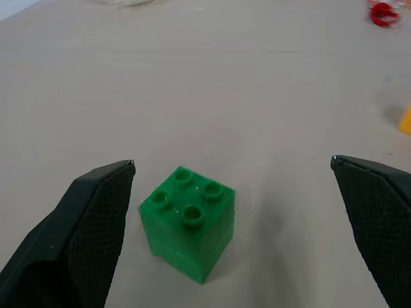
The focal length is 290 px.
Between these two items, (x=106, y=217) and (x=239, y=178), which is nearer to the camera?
(x=106, y=217)

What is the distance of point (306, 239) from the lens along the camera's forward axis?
14.9 cm

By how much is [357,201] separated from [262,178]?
0.092 meters

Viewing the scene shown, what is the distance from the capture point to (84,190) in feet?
0.235

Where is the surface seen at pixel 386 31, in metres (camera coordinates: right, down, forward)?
(0.218, -0.149, 0.336)

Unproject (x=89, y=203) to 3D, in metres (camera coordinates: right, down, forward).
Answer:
(-0.027, 0.012, 0.068)

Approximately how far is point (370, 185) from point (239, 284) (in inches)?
3.32

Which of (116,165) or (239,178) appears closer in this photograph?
(116,165)

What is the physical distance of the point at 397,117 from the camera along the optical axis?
221mm

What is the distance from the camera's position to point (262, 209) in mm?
163

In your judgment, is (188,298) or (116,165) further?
(188,298)

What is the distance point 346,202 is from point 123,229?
73 mm

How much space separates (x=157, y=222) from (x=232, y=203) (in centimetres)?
3.4

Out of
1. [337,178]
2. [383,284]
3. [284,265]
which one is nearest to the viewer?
[383,284]

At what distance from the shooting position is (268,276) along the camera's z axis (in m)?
0.138

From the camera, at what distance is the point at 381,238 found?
0.242 ft

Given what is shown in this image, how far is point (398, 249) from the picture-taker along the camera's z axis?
67mm

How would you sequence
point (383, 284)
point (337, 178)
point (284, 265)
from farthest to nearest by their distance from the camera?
point (284, 265), point (337, 178), point (383, 284)

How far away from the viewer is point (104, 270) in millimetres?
73

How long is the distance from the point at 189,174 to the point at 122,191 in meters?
0.050

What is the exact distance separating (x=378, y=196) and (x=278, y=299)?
3.11 inches

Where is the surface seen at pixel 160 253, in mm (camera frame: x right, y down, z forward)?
(-22, 49, 140)

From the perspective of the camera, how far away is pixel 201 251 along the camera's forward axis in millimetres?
120
